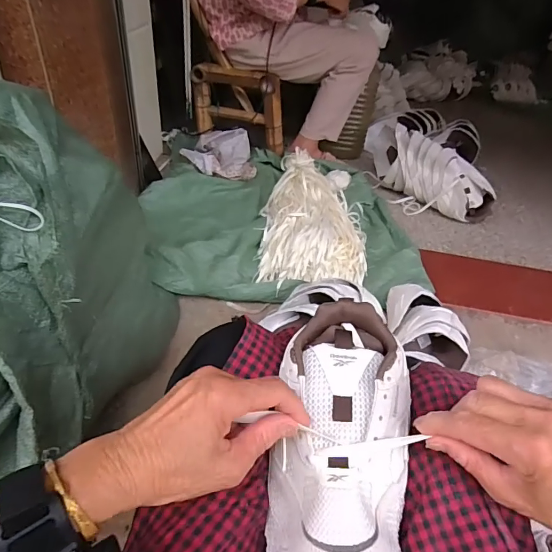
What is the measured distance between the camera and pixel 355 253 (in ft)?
3.401

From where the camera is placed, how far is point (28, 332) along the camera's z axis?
1.748ft

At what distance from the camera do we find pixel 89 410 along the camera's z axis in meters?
0.599

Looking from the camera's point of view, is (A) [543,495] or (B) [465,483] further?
(B) [465,483]

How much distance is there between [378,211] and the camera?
1.223 m

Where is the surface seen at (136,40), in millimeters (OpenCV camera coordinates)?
(-397, -673, 1196)

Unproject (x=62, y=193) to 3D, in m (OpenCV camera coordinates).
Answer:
(-0.307, -0.118, 0.600)

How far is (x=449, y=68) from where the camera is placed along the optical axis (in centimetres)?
209.2

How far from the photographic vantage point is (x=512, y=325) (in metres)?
0.957

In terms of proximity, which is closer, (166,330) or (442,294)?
(166,330)

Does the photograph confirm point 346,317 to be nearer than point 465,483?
No

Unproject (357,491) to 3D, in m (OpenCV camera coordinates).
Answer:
(0.060, 0.157, 0.305)

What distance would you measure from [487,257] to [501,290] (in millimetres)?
128

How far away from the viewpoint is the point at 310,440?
1.058 ft

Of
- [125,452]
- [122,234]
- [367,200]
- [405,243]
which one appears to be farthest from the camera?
[367,200]

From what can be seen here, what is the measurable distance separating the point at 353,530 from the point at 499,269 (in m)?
0.992

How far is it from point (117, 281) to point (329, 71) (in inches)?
37.61

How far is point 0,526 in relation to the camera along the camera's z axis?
220 millimetres

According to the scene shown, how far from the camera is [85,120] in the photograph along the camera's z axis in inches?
40.11

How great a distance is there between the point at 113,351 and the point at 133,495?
46.8 centimetres

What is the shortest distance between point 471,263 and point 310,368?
35.97 inches

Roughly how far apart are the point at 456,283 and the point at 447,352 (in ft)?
0.882

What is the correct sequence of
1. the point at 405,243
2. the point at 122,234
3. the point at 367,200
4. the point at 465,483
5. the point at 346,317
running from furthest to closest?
the point at 367,200 > the point at 405,243 > the point at 122,234 > the point at 346,317 > the point at 465,483
